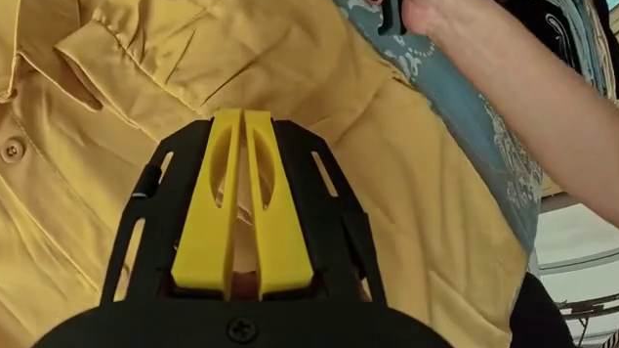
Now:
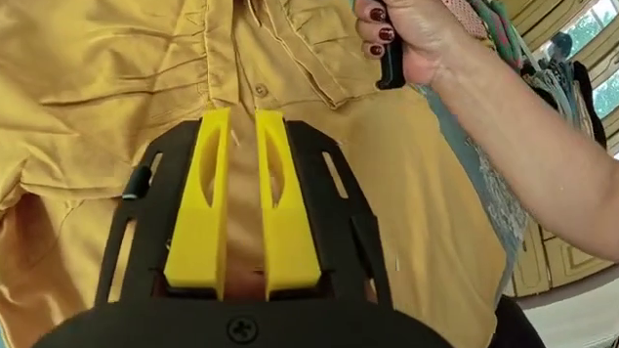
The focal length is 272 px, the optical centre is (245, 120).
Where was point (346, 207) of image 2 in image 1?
on the gripper
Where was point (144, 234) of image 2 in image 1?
on the gripper
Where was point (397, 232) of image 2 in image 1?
hidden
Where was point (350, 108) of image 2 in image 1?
hidden
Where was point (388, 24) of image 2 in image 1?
moved
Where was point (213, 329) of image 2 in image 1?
on the gripper
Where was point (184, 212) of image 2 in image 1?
moved
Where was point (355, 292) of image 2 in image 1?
on the gripper
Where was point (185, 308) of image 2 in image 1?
on the gripper
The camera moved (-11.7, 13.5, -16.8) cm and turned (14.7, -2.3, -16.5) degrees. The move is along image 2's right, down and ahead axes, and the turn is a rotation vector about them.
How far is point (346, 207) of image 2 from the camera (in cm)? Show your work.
Match in image 1: it moves with the camera, so can't triangulate
Estimated depth ≈ 7.8 cm
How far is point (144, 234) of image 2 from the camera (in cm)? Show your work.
Match in image 1: it moves with the camera, so can't triangulate
Estimated depth ≈ 7.0 cm
